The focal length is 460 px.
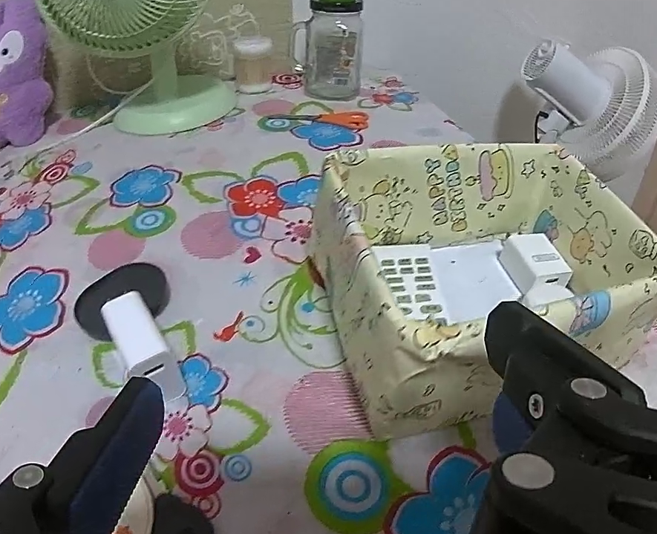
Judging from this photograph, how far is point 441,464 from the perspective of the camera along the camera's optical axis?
0.23 meters

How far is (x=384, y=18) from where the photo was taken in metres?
0.68

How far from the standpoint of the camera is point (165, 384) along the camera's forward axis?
9.85 inches

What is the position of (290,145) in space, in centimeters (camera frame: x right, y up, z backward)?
(-4.3, 13.7, -50.3)

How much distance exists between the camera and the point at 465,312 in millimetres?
311

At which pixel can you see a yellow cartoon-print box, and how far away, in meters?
(424, 377), 0.196 meters

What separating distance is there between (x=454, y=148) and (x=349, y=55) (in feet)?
1.12

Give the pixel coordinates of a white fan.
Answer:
[609, 104]

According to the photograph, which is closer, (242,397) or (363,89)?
(242,397)

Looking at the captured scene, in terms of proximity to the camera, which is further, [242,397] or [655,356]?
[655,356]

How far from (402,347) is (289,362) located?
0.12 meters

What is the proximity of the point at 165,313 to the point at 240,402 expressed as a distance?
0.312 ft

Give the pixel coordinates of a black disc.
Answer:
[119,286]

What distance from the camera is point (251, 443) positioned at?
0.800 feet

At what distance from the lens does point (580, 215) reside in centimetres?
30.0

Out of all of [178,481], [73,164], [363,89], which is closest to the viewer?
[178,481]

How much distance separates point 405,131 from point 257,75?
24.1cm

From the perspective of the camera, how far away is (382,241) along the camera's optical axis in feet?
1.10

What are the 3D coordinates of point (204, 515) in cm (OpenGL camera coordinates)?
(-6.4, -12.9, -20.7)

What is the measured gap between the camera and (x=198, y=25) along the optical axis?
23.90 inches

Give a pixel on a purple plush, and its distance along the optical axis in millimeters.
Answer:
(8,66), 459 millimeters
